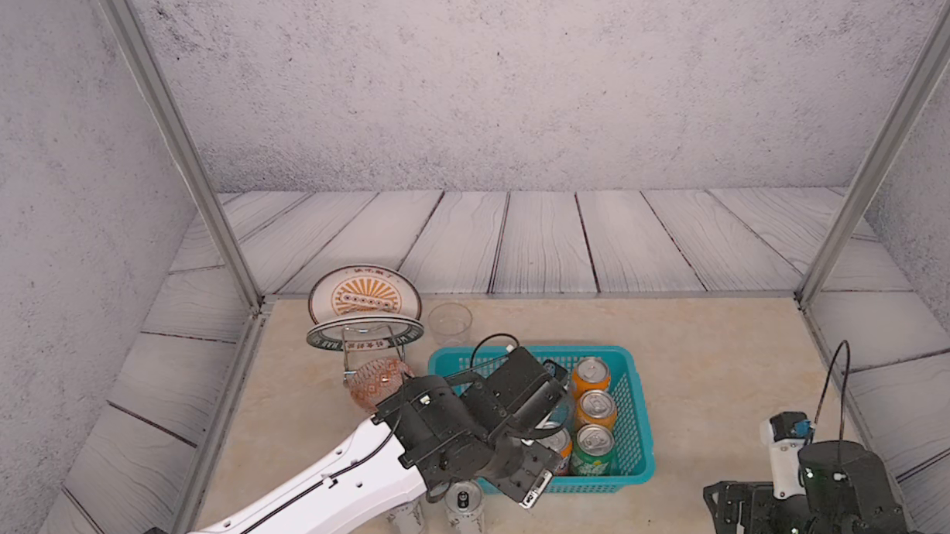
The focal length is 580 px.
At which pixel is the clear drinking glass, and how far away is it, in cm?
(450, 322), 113.5 cm
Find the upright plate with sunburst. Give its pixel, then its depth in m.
(352, 289), 1.031 m
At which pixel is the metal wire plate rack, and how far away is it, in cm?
(392, 345), 107.3 cm
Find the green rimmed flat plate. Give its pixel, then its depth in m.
(362, 332), 0.997 m
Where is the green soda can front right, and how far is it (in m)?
(595, 447), 0.875 m
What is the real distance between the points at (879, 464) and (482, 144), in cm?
75.8
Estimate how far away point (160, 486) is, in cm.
94.0
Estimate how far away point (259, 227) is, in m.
1.140
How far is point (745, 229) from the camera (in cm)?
114.3
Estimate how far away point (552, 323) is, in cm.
119.9
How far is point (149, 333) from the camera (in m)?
0.914
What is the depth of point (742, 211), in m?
1.110
